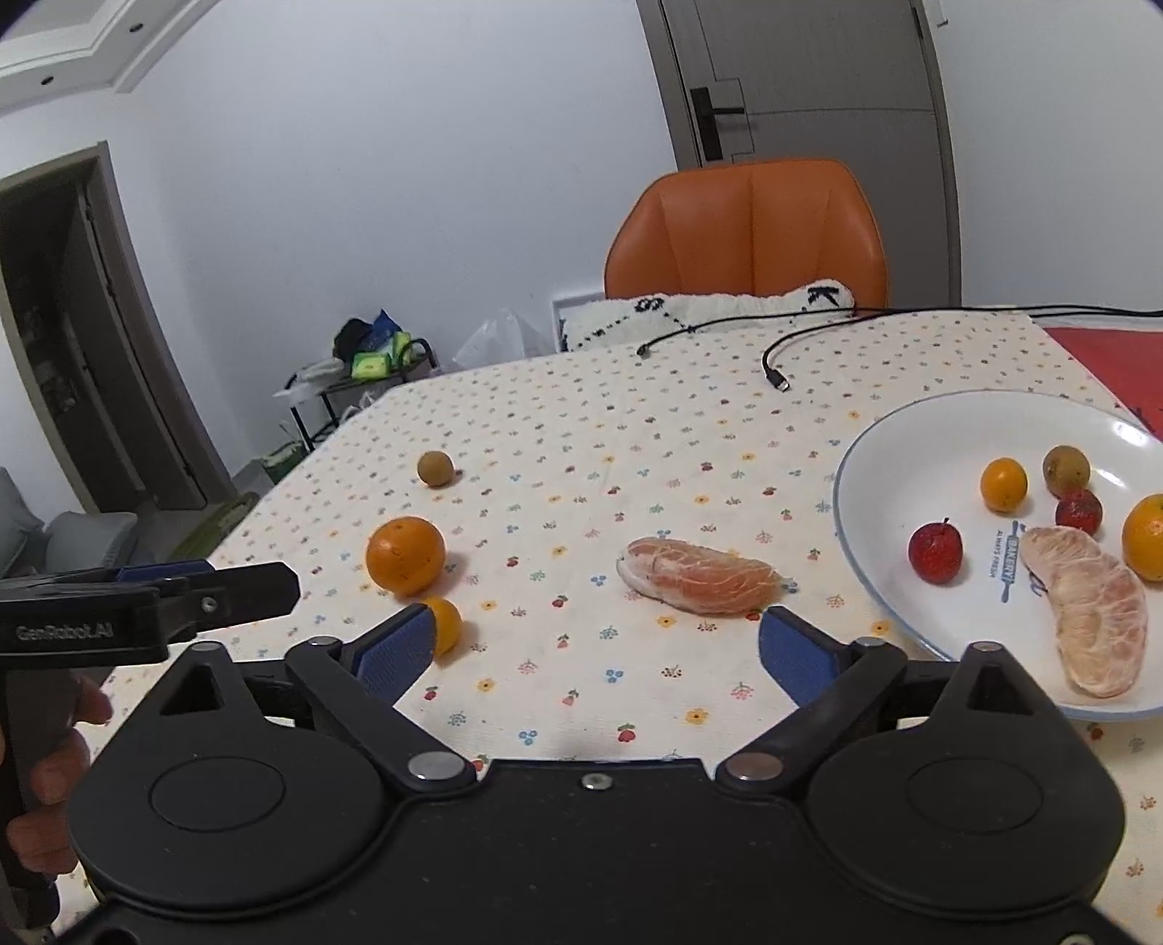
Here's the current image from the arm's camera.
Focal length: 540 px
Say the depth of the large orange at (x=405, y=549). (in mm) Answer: 261 mm
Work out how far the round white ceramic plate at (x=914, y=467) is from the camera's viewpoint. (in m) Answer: 0.234 m
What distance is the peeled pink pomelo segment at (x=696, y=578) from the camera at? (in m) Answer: 0.216 m
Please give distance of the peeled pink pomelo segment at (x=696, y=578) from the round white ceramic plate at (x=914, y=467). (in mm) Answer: 125 mm
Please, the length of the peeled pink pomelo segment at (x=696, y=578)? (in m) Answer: 0.072 m
